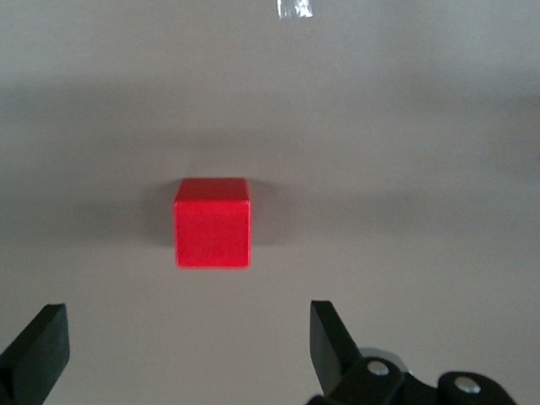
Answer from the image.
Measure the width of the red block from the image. ~50 millimetres
